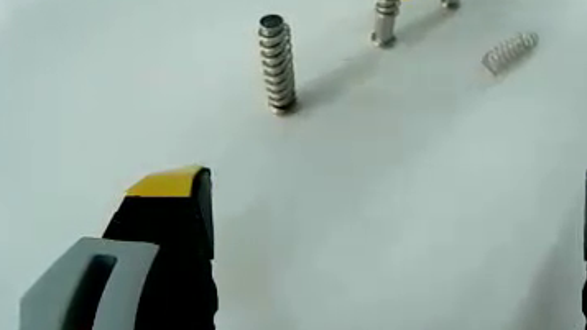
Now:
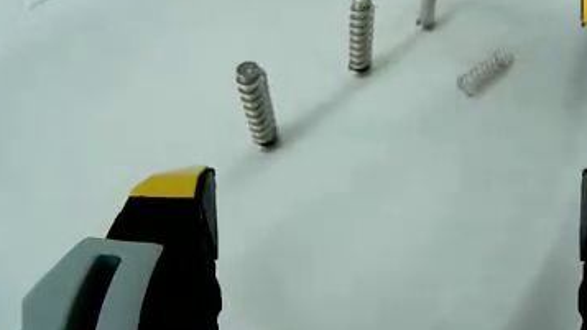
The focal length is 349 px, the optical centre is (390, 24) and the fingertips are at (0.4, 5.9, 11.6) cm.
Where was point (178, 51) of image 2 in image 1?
[194, 16]
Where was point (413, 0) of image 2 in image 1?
out of view
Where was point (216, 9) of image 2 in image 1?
out of view
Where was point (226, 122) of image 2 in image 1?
[240, 86]
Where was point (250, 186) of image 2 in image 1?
[262, 154]
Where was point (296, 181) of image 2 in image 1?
[310, 152]
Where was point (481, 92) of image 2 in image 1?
[505, 72]
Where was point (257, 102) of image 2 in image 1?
[278, 58]
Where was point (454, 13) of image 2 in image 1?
out of view
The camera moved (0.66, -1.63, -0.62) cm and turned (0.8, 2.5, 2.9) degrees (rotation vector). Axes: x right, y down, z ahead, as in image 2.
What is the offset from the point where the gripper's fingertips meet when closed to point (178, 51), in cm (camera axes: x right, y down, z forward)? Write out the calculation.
In image 1: (194, 16)
Lens distortion: too large to triangulate
Depth by eye ≈ 23.9 cm
Right of the camera ≈ -16.8 cm
Down from the camera ≈ 2.2 cm
Offset = (right, down, depth) - fingertips = (-16.8, 2.2, 23.9) - (0.4, 5.9, 11.6) = (-17.2, -3.7, 12.3) cm
Is that point where the fingertips would close? no
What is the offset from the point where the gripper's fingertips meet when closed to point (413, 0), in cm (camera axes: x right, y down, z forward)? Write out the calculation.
In image 1: out of view, so can't triangulate
Depth by eye ≈ 32.8 cm
Right of the camera = (x - centre x) * depth / focal length = (413 - 390) * 32.8 / 349 = 2.2 cm
Down from the camera = (y - centre y) * depth / focal length = (0 - 24) * 32.8 / 349 = -2.3 cm
Offset = (right, down, depth) - fingertips = (2.2, -2.3, 32.8) - (0.4, 5.9, 11.6) = (1.8, -8.2, 21.2) cm
Is that point where the fingertips would close? no
